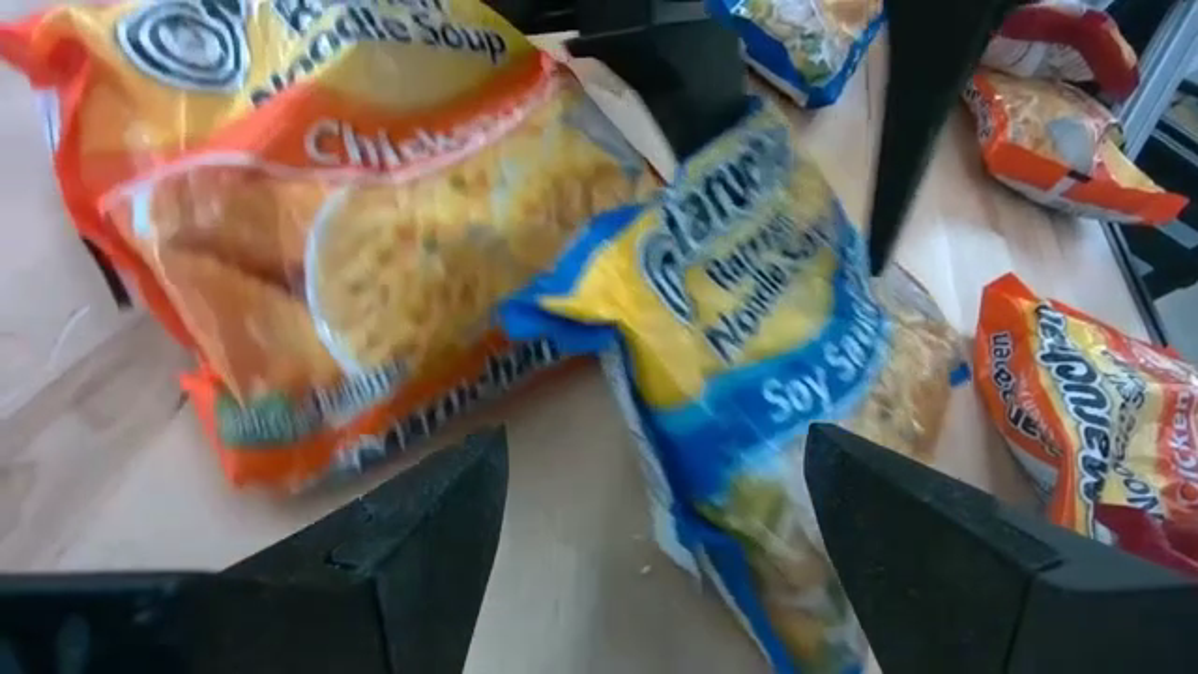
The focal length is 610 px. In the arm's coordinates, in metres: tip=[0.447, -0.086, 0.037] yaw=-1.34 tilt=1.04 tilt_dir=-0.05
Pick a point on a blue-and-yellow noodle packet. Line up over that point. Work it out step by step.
Blue-and-yellow noodle packet: at (805, 36)
Going straight down, the gripper lands at: (578, 515)
Gap right in the image ≈ 0.087 m
Gap up in the image ≈ 0.216 m
Image right, in the arm's axes = (cos(yaw), sin(yaw)) = (cos(-1.34), sin(-1.34)) = (0.229, -0.973)
Image up, in the arm's axes = (-sin(yaw), cos(yaw)) = (0.973, 0.229)
Move = gap right × image right + gap up × image up = 0.087 × (0.229, -0.973) + 0.216 × (0.973, 0.229) = (0.230, -0.035) m
Goal = tip + move = (0.447, -0.086) + (0.230, -0.035) = (0.677, -0.121) m
Length of the move = √(0.230² + (-0.035)²) = 0.233 m
Lined up to begin with (within 0.02 m)? 0.233 ≥ 0.02, so no
